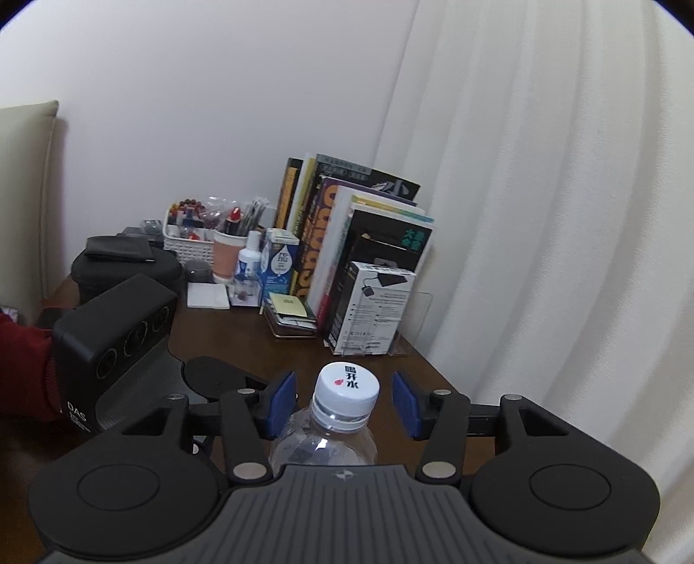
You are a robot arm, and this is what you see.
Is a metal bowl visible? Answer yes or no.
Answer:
no
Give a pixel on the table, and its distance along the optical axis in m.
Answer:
(226, 334), 0.476 m
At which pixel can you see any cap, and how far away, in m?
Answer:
(347, 386), 0.138 m
